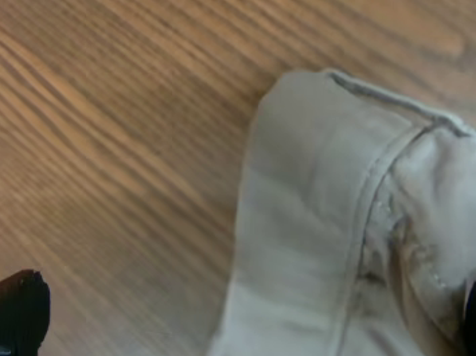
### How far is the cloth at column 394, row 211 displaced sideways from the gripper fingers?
Right by 2.0 inches

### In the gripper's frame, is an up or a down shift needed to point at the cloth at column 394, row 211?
Down

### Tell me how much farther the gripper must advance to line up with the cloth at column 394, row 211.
2.5 inches

